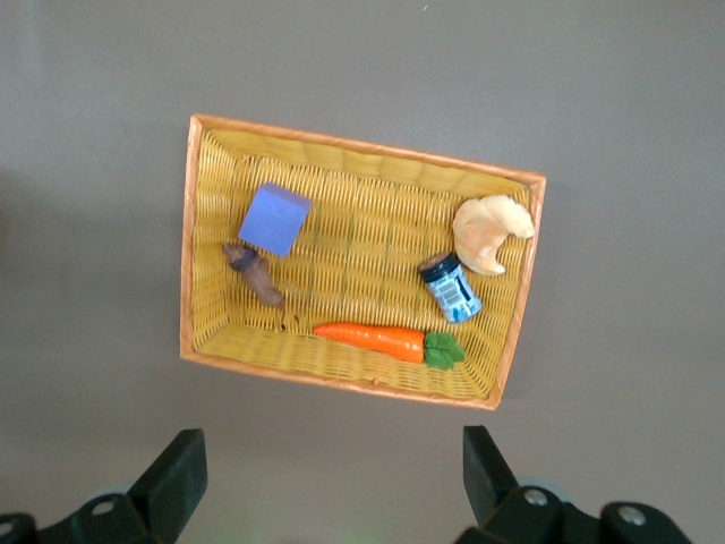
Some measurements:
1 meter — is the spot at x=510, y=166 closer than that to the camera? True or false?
true
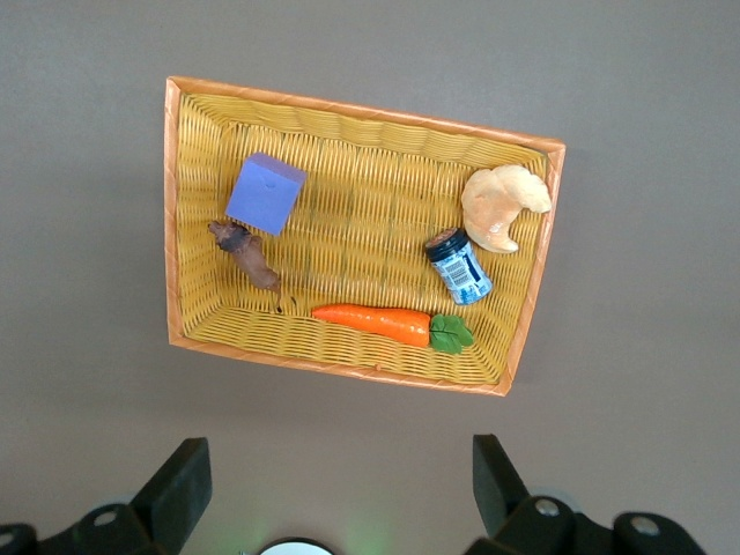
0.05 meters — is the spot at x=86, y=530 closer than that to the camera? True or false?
false
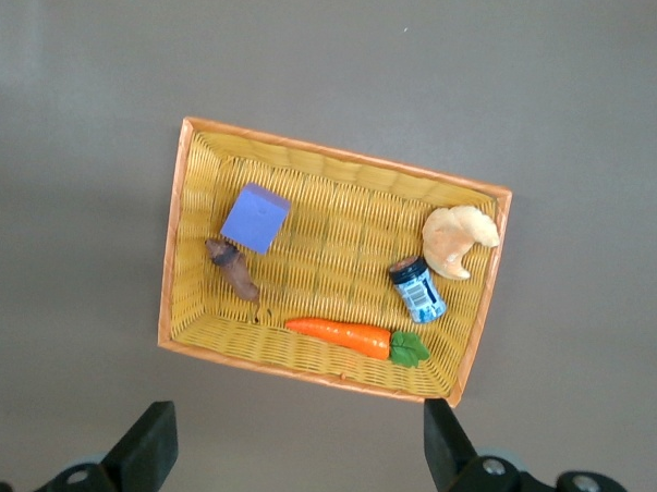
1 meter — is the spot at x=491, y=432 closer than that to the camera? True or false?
true
